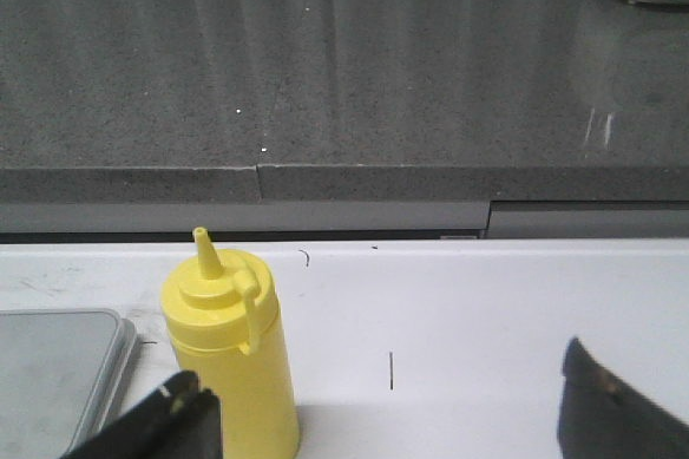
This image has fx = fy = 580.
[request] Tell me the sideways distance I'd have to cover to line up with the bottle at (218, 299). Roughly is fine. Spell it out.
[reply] left: three inches
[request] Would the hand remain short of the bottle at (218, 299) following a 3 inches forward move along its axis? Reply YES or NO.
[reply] YES
